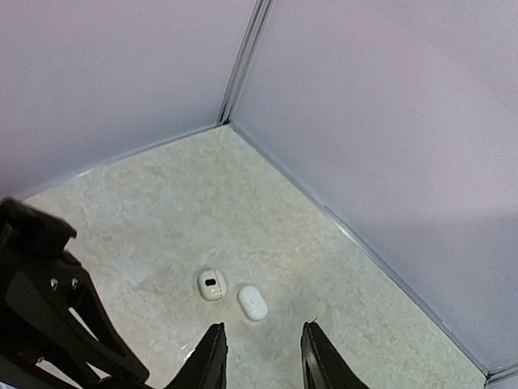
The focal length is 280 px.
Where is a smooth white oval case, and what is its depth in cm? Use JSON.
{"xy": [253, 303], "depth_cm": 45.5}
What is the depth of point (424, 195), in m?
0.537
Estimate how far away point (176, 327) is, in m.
0.401
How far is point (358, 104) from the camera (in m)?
0.566
